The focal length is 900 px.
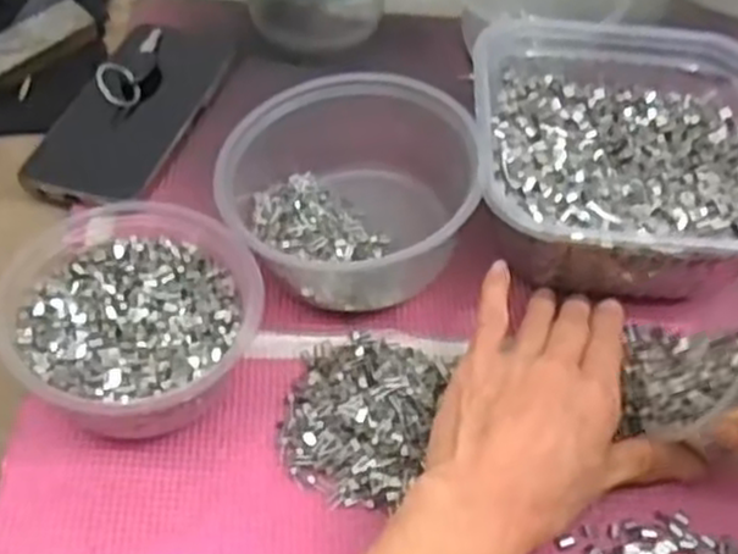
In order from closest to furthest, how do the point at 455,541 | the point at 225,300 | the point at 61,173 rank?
1. the point at 455,541
2. the point at 225,300
3. the point at 61,173

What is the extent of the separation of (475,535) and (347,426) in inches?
3.71

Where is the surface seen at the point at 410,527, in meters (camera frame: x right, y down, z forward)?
(0.016, 0.096, 0.345)

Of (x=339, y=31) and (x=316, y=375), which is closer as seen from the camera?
(x=316, y=375)

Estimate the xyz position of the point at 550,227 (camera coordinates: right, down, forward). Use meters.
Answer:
(0.088, -0.024, 0.438)

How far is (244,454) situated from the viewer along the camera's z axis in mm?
426

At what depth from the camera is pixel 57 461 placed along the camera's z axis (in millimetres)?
416

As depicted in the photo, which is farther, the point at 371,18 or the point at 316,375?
the point at 371,18

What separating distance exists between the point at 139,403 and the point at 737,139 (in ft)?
1.173

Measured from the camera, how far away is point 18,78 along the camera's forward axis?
582mm

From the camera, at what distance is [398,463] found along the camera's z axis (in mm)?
416

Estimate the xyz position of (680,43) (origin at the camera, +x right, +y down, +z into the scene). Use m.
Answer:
(0.187, -0.141, 0.541)

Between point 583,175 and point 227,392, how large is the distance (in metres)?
0.225

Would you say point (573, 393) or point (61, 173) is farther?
point (61, 173)

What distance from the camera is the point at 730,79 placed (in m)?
0.531

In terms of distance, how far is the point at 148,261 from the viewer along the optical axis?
1.436ft

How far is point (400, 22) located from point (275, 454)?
0.365 meters

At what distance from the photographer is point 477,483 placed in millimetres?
369

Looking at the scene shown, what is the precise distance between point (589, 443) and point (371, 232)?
0.180m

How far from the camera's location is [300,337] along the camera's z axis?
47.2cm

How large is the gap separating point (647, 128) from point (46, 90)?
384 millimetres

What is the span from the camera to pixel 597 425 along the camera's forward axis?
0.395 m

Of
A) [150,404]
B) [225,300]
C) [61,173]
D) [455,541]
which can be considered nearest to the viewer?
[455,541]
